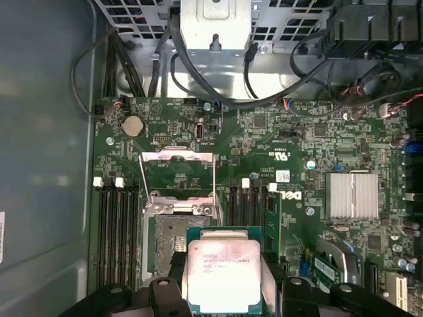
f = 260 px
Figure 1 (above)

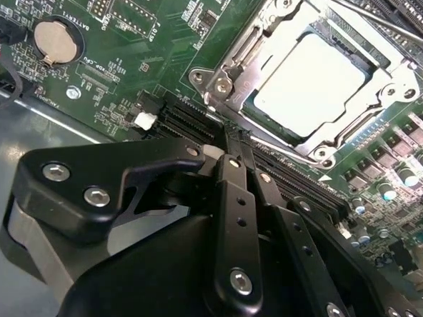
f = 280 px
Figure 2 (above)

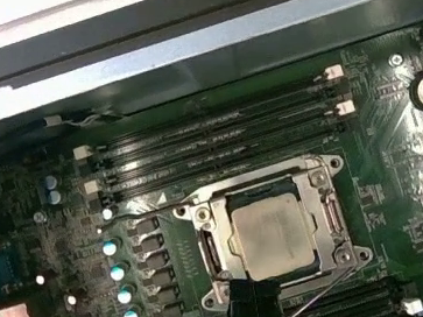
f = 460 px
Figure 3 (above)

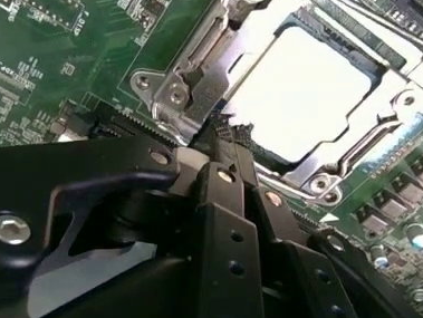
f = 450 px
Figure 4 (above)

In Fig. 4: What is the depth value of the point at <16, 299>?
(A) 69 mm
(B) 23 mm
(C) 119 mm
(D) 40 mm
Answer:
(A)
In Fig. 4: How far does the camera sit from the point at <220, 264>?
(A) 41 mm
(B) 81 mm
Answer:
(B)
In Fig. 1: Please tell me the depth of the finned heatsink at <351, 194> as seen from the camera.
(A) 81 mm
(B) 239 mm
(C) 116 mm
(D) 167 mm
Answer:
(B)
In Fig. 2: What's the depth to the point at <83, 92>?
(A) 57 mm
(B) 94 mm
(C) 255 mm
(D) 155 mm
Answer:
(D)
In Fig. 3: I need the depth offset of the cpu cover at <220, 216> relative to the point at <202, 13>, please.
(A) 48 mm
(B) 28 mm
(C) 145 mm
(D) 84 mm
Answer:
(C)
